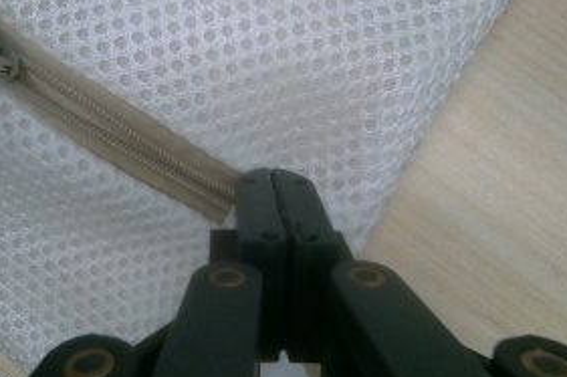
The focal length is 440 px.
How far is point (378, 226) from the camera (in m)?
0.114
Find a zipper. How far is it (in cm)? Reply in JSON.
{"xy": [122, 134], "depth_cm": 11.3}
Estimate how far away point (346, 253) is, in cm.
6.9
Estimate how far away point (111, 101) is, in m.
0.113
